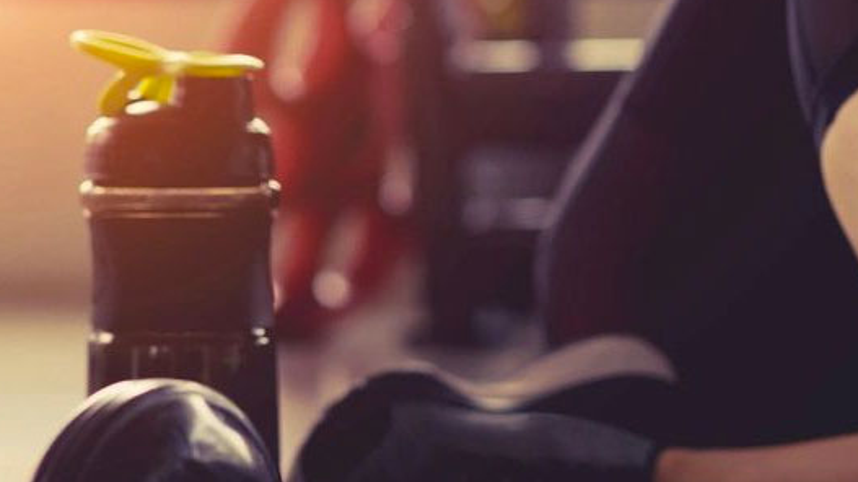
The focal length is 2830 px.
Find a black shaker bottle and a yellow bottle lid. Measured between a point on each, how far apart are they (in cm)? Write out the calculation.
Black shaker bottle: pixel (183, 227), depth ≈ 135.8 cm
Yellow bottle lid: pixel (155, 67), depth ≈ 134.3 cm
Gap in the image plane ≈ 7.7 cm
Depth gap = 135.8 − 134.3 = 1.5 cm
Straight-line distance = √(gap in the image plane² + depth gap²) = √(7.7² + 1.5²) = 7.8 cm
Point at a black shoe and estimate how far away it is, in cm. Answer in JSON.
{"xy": [484, 477], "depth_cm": 145.7}
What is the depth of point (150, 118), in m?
1.349
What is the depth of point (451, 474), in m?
1.457
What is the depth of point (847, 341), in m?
1.571
